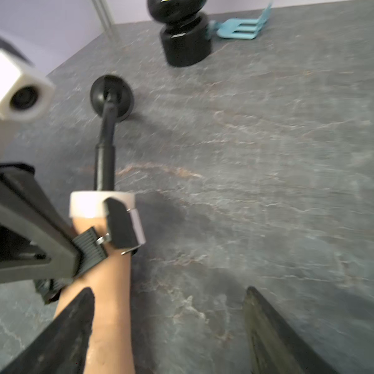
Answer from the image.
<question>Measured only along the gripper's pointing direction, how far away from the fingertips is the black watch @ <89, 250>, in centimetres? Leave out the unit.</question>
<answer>3.8</answer>
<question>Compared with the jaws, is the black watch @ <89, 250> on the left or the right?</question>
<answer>left</answer>
